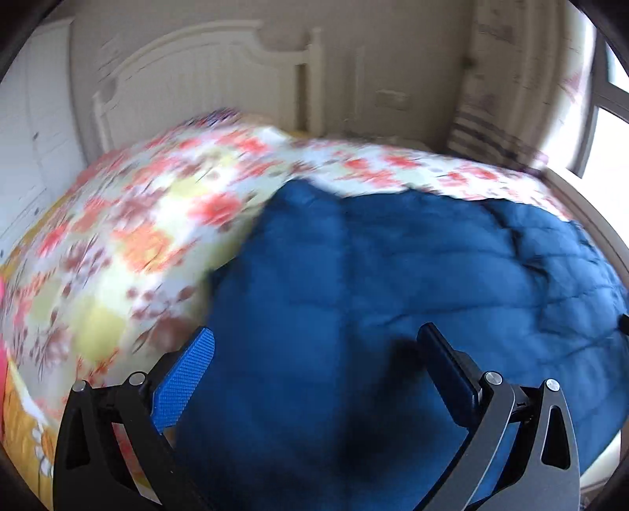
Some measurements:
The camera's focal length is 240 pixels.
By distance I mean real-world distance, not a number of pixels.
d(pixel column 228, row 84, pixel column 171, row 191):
98.5 centimeters.
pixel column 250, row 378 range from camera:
10.3 centimeters.
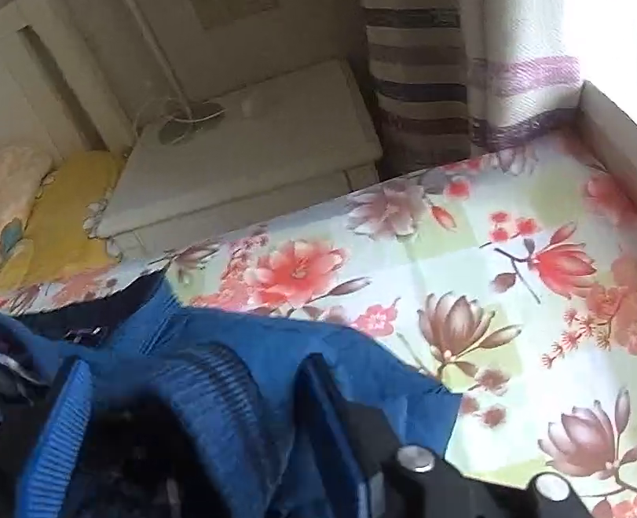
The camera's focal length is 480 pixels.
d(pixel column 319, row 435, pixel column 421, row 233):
30.0 centimeters.
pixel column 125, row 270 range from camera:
45.5 centimeters.
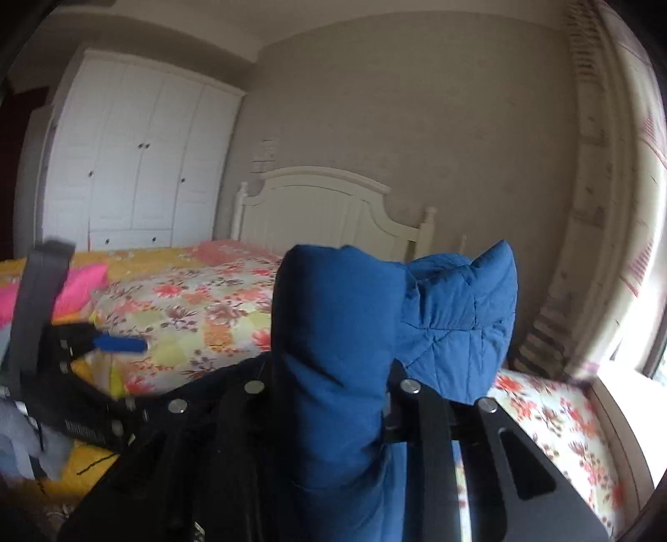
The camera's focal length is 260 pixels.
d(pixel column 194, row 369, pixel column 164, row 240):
190.7 centimeters.
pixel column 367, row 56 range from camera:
127.5 centimeters.
